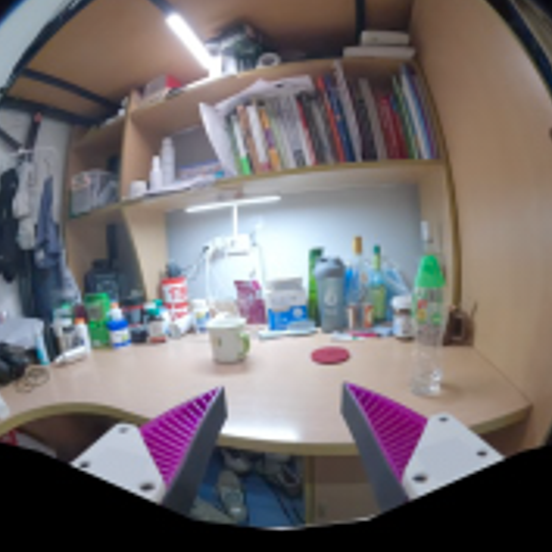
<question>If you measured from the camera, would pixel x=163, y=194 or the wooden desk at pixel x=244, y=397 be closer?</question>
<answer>Going with the wooden desk at pixel x=244, y=397.</answer>
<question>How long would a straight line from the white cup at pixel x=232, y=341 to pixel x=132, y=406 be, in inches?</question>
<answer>roughly 10.9 in</answer>
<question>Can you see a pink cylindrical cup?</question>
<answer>No</answer>
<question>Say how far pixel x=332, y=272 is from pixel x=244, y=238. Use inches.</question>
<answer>About 18.3 in apart.</answer>
